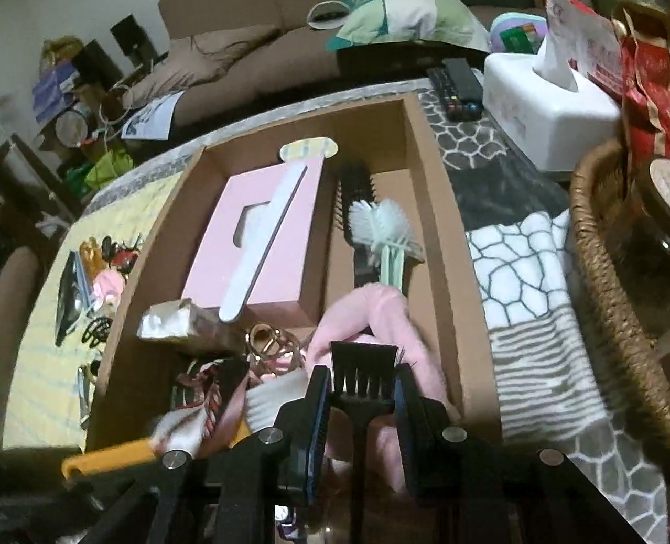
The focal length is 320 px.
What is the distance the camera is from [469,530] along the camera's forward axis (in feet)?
0.14

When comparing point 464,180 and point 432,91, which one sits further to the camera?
point 432,91

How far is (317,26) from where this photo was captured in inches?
35.37

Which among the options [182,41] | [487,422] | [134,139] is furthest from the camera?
[182,41]

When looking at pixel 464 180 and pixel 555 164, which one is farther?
pixel 464 180

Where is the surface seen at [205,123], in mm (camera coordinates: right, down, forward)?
(-454, -514, 975)

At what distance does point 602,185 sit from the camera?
0.20m

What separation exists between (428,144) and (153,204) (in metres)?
0.45

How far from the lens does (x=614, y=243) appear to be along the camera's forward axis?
0.17m

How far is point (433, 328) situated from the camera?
21.9 cm

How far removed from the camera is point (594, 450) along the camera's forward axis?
134 millimetres

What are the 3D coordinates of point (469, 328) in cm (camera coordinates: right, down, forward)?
(5.6, 2.4, 12.6)

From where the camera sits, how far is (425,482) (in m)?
0.06

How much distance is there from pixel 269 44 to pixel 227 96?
370 mm

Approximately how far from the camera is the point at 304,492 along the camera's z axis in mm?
61

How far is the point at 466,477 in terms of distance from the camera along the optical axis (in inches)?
2.31

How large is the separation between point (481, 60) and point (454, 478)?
3.407ft

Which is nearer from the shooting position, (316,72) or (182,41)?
(316,72)

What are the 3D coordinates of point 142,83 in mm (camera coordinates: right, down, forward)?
(-788, -763, 967)

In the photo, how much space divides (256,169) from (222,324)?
0.629 ft

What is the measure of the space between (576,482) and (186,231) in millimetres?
315

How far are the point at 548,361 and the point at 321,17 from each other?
1.23m

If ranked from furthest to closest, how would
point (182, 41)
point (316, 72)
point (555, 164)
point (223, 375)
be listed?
1. point (182, 41)
2. point (316, 72)
3. point (555, 164)
4. point (223, 375)
